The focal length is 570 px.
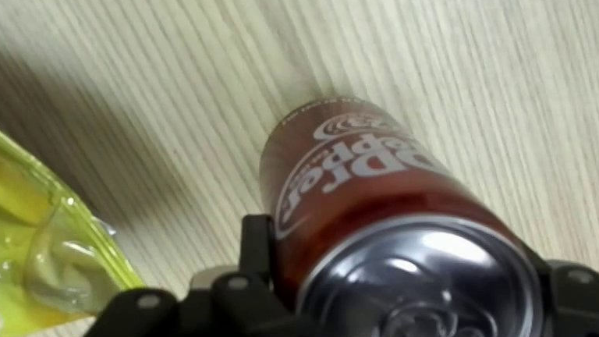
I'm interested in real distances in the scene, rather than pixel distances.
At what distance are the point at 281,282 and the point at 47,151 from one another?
0.13 metres

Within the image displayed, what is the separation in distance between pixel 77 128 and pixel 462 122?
15.2cm

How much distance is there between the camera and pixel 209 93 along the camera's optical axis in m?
0.22

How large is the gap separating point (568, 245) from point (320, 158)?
15.3 centimetres

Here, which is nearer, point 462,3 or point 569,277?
point 569,277

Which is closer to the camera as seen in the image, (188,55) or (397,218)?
(397,218)

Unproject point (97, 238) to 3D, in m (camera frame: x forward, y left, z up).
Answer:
(0.181, 0.066, -0.023)

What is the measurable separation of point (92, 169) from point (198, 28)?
0.07 meters

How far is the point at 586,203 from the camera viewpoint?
0.25 metres

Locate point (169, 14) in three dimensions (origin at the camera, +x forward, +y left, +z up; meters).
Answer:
(0.205, 0.047, 0.056)

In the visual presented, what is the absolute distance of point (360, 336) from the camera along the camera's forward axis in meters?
0.13

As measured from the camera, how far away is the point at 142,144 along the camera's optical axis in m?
0.22

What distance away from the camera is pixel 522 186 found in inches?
9.73

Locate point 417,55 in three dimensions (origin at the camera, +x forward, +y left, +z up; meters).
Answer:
(0.222, -0.045, 0.043)

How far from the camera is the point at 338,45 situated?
0.22 metres

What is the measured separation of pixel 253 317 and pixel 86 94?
0.455 ft

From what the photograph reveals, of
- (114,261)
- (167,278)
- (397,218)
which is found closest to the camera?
(397,218)

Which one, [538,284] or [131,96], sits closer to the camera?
[538,284]

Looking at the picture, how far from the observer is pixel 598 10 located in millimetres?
225

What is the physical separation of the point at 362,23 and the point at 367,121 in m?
0.05

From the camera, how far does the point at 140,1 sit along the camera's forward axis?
0.20m

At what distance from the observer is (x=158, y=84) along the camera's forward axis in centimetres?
21.2

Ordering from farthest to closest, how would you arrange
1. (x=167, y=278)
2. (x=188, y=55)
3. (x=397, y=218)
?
(x=167, y=278), (x=188, y=55), (x=397, y=218)
